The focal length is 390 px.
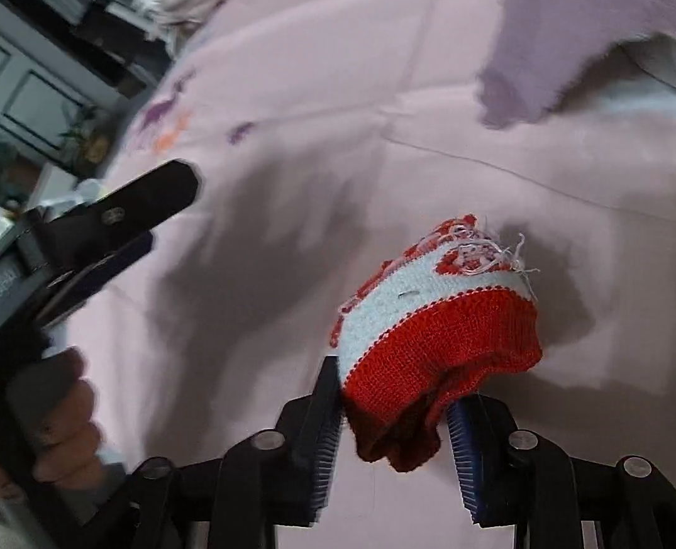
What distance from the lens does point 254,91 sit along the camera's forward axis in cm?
26.5

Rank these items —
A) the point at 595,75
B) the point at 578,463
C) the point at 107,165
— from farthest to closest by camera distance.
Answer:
the point at 107,165 → the point at 595,75 → the point at 578,463

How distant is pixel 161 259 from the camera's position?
0.248 m

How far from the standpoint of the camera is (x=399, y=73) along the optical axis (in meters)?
0.189

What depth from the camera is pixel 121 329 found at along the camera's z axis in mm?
251

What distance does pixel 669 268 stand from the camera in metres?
0.091

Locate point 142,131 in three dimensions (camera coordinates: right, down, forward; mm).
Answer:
(-224, -155, 374)

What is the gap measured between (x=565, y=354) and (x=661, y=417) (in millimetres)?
38

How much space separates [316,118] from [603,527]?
0.730ft

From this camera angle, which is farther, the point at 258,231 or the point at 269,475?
the point at 258,231

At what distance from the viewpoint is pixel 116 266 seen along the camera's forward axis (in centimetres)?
17.9

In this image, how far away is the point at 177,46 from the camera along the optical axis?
0.584m

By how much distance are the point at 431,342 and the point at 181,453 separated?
6.28 inches

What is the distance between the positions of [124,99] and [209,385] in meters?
2.292

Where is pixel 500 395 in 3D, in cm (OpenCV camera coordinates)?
(5.0, 3.9, 11.0)

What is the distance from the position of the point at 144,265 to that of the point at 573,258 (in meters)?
0.265

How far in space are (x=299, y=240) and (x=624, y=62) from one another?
175mm

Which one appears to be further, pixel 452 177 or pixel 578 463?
pixel 452 177

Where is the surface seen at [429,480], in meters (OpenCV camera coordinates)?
(0.028, 0.068, 0.113)

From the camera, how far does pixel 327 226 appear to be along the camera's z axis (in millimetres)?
175

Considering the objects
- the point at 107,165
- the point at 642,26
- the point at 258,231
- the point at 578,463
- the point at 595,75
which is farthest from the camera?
the point at 107,165

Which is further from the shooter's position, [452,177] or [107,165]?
[107,165]

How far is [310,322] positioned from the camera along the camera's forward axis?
0.162 metres
